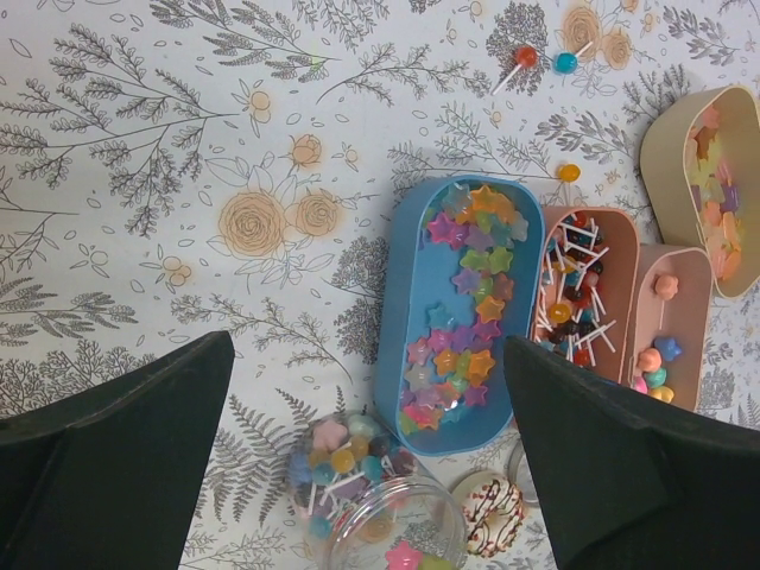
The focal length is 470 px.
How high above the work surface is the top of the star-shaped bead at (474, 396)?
It reaches 1.5 cm.
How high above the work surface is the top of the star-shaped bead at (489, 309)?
It reaches 1.8 cm.
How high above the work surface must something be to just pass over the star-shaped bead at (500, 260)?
Its top is 2.1 cm up.
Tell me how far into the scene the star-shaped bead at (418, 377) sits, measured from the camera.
The depth is 34.2 cm.
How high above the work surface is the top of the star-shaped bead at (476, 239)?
Its top is 2.3 cm up.
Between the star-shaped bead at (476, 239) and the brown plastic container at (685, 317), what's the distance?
Looks like 25.1 cm.
